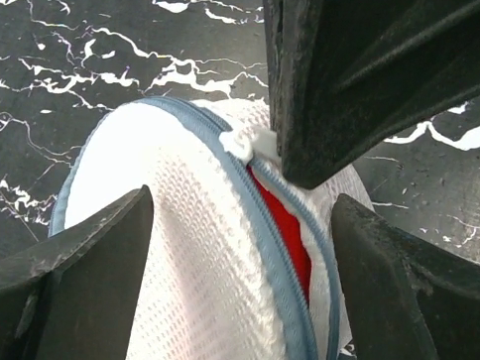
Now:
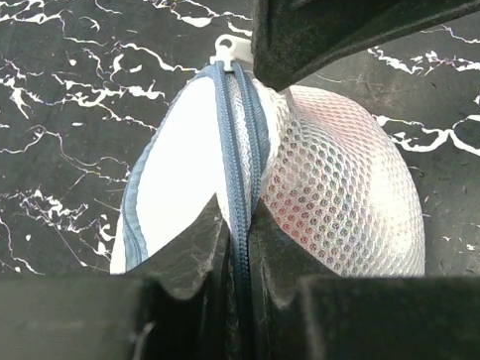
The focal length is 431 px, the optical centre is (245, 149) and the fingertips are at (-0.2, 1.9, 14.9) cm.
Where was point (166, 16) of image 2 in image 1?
[140, 0]
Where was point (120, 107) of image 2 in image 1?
[92, 94]
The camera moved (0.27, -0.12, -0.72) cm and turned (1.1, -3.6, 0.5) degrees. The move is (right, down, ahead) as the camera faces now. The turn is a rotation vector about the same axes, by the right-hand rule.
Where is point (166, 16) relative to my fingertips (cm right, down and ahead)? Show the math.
Match in image 1: (140, 0)
Lens distortion: small
With the camera's turn undone = (140, 0) rotated by (-1.1, 3.6, -0.5) degrees = (168, 12)
Disparity in y = 12 - 16 = -4 px, too small to triangulate
Estimated depth ≈ 35.6 cm
Right of the camera = (x - centre x) × depth / focal length = (166 - 245) × 35.6 / 431 = -6.5 cm
Down from the camera = (y - centre y) × depth / focal length = (16 - 149) × 35.6 / 431 = -11.0 cm
From the fingertips = (right, down, depth) - fingertips = (-6.5, -11.0, 35.6) - (-0.2, 1.9, 14.9) = (-6.3, -12.9, 20.7) cm
Between the fingers? no
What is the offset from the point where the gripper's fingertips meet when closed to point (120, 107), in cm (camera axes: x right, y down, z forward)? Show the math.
Match in image 1: (92, 94)
Lens distortion: small
With the camera's turn undone = (92, 94) rotated by (-1.1, 3.6, -0.5) degrees = (122, 105)
Disparity in x = 122 - 120 = 2 px, too small to triangulate
Estimated depth ≈ 35.1 cm
Right of the camera = (x - centre x) × depth / focal length = (120 - 245) × 35.1 / 431 = -10.2 cm
Down from the camera = (y - centre y) × depth / focal length = (107 - 149) × 35.1 / 431 = -3.4 cm
From the fingertips = (right, down, depth) - fingertips = (-10.2, -3.4, 35.1) - (-0.2, 1.9, 14.9) = (-10.0, -5.3, 20.2) cm
Between the fingers? no
